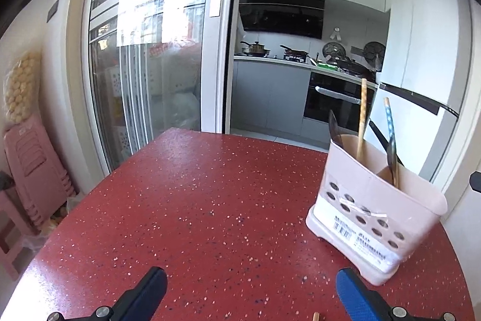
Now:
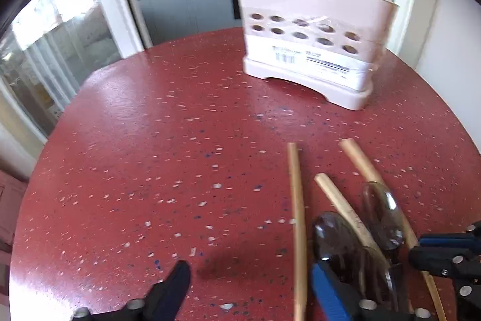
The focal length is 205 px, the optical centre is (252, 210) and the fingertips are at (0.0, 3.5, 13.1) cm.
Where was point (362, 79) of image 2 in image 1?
[392, 267]
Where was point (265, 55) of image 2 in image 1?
[327, 220]
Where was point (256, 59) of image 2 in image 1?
[319, 218]
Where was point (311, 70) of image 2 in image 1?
[357, 248]
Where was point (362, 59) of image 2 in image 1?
[398, 253]
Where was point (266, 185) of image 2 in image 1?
out of view
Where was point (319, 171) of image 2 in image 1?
out of view
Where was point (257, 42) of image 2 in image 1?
[325, 205]
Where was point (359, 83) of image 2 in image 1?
[388, 269]
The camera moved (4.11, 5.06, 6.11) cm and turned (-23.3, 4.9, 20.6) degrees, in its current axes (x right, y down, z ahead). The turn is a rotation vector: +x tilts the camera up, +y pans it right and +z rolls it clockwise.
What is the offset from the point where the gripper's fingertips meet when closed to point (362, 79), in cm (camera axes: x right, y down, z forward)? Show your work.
Same point in image 1: (392, 267)
Lens distortion: too large to triangulate
Depth by eye ≈ 14.3 cm
Right of the camera ≈ 10.4 cm
Down from the camera ≈ -12.3 cm
From the fingertips = (right, down, depth) - fingertips = (10.4, -12.3, 14.3) - (0.0, 3.5, 13.1) = (10.4, -15.8, 1.2) cm
Between the fingers? no
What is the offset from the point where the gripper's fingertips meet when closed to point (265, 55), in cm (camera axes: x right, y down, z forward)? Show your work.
Same point in image 1: (327, 220)
Lens distortion: too large to triangulate
Depth by eye ≈ 17.8 cm
Right of the camera ≈ 1.4 cm
Down from the camera ≈ -17.0 cm
From the fingertips = (right, down, depth) - fingertips = (1.4, -17.0, 17.8) - (0.0, 3.5, 13.1) = (1.4, -20.5, 4.7) cm
Between the fingers? no
